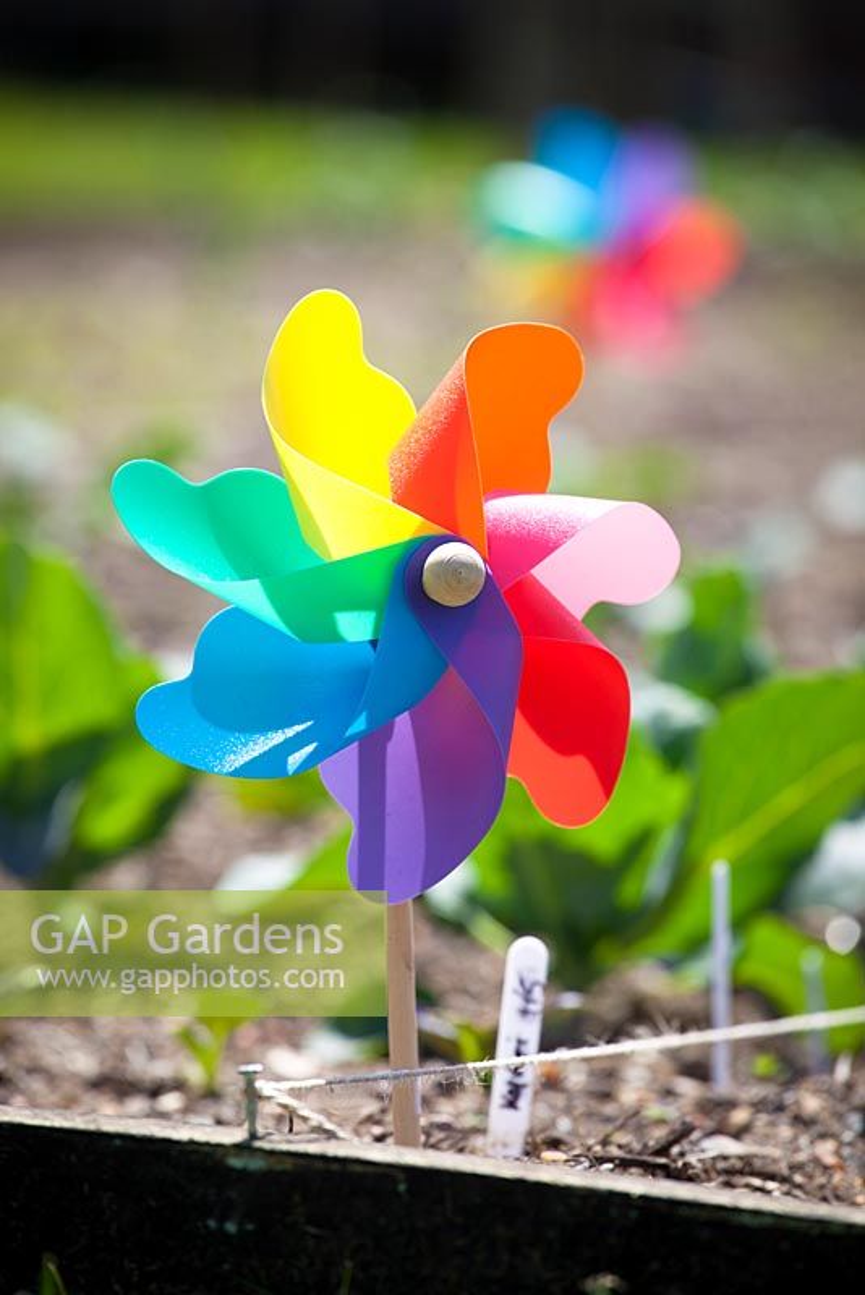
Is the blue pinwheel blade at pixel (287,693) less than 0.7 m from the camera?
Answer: No
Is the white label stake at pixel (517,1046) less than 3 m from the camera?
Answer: Yes
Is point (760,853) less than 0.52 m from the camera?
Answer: No
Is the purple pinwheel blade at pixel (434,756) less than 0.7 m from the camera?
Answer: No
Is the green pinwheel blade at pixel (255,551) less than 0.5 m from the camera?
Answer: No
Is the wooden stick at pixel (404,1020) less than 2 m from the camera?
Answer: Yes
